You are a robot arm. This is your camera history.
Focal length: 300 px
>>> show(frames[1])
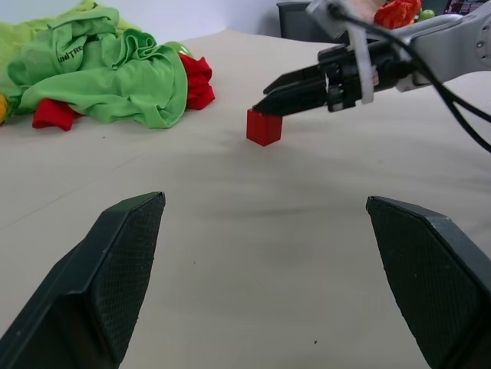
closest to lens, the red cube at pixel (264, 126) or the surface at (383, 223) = the surface at (383, 223)
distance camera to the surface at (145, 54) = 44 centimetres
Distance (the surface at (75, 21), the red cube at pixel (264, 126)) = 32 centimetres
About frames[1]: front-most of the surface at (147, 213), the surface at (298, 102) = the surface at (147, 213)
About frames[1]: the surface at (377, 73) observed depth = 28 centimetres
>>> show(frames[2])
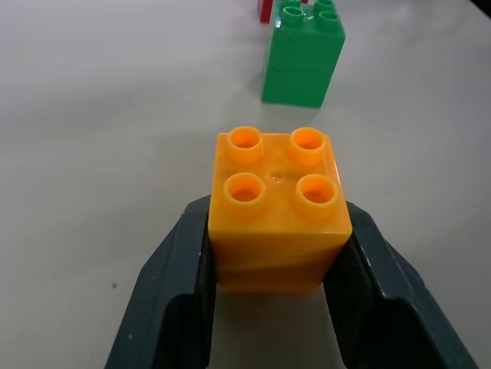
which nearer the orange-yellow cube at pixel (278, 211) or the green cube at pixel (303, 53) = the orange-yellow cube
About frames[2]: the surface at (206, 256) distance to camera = 7 centimetres
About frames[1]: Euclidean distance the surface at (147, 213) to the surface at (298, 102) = 26 centimetres
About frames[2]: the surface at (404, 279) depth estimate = 6 centimetres
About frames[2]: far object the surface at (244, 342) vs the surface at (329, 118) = the surface at (329, 118)
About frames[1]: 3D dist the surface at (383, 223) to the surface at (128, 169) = 29 centimetres
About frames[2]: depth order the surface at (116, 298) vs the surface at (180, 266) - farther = the surface at (116, 298)
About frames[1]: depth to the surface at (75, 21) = 42 centimetres
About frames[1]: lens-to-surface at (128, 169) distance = 33 centimetres
